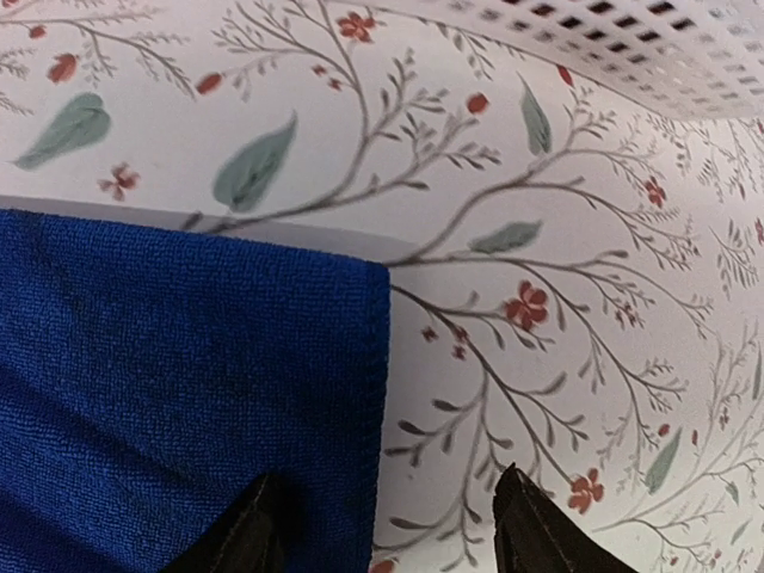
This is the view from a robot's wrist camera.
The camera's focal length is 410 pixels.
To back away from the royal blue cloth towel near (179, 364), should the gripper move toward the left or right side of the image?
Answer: Right.
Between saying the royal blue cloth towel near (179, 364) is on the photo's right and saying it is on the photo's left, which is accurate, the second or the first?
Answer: The second.
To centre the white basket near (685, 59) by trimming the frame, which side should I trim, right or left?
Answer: Left.
